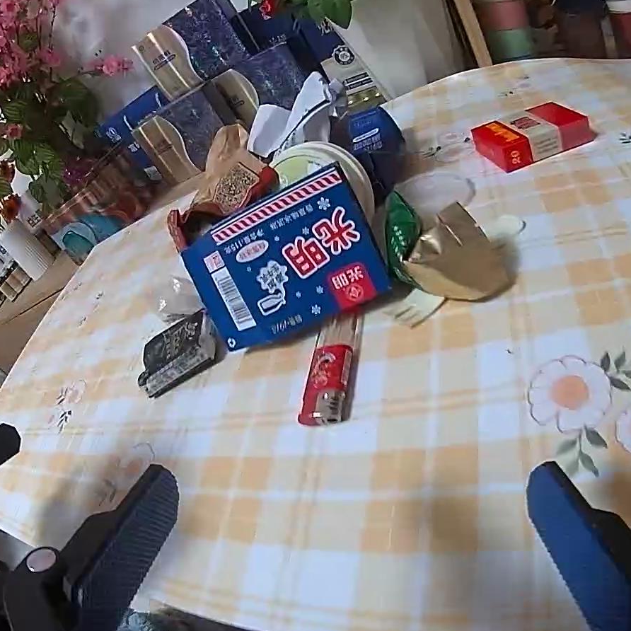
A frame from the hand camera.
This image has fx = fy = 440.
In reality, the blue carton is 0.082 m wide.
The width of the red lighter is 0.026 m.
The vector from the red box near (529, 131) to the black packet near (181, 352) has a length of 0.313 m.
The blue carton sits 0.248 m from the camera.
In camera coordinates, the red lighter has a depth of 0.231 m.
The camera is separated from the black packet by 0.295 m.
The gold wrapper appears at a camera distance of 0.222 m.
